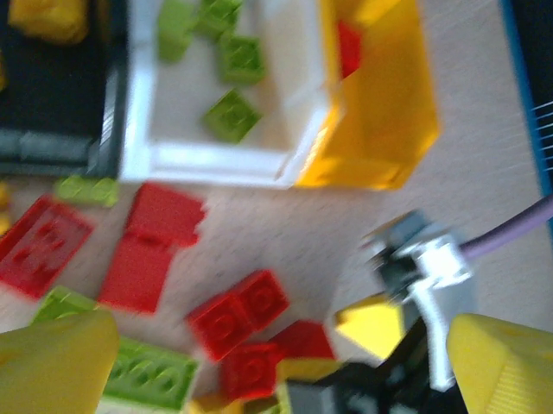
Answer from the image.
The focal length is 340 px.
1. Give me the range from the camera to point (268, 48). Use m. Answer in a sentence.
Looking through the camera, point (268, 48) is about 0.266 m away.
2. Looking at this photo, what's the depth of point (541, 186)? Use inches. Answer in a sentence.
The distance between the lens and point (541, 186) is 21.7 in.
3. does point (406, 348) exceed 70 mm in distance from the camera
Yes.
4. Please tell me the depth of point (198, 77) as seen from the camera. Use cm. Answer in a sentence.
The distance from the camera to point (198, 77) is 26.1 cm.
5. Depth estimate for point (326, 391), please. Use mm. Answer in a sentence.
The camera is separated from point (326, 391) by 164 mm.
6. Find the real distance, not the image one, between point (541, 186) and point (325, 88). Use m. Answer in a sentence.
Measured point to point, point (541, 186) and point (325, 88) are 0.527 m apart.
